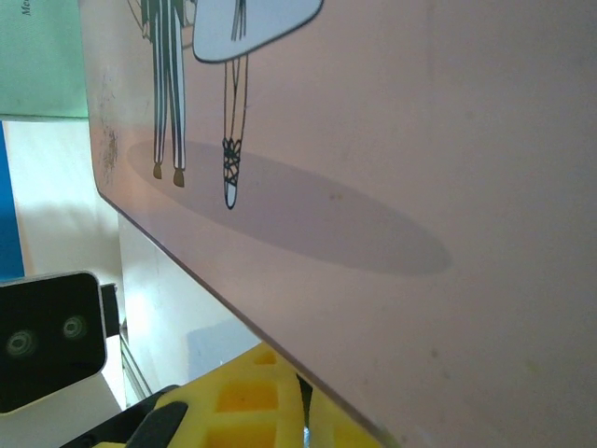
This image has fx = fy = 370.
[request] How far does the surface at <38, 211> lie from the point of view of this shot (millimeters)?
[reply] 551mm.
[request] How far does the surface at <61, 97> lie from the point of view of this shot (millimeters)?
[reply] 381mm.
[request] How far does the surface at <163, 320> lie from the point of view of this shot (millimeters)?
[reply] 420mm.
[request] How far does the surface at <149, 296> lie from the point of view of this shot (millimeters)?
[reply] 462mm.
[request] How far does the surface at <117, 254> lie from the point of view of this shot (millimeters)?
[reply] 630mm.
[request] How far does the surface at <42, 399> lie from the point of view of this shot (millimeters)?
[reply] 129mm.
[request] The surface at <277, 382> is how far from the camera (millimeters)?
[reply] 68mm.
